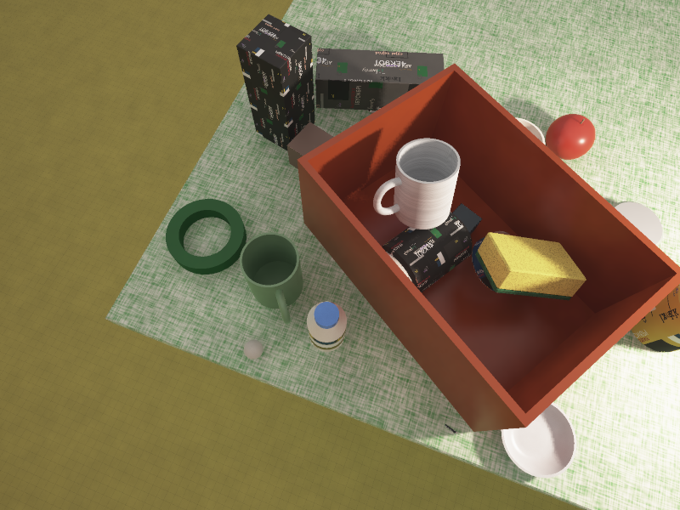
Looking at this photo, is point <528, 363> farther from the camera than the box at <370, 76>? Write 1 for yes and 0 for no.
0
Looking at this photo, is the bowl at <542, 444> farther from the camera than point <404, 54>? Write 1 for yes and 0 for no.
0
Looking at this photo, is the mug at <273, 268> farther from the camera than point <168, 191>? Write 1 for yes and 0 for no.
0
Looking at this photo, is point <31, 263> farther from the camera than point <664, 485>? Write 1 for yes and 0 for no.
1
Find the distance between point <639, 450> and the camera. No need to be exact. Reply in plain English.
588 millimeters from the camera.
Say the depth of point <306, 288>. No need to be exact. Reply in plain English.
About 662 millimeters from the camera.
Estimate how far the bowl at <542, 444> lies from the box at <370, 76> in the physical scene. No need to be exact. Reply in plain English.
It's about 591 millimeters.
